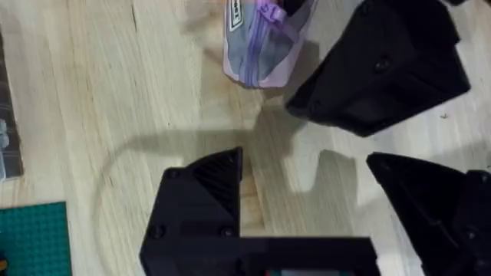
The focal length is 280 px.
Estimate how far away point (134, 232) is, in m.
0.288
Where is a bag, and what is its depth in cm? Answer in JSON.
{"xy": [266, 24], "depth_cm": 22.7}
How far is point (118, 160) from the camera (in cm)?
29.2
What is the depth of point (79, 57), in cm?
29.8
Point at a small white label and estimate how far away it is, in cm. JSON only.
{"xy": [235, 19], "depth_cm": 25.8}
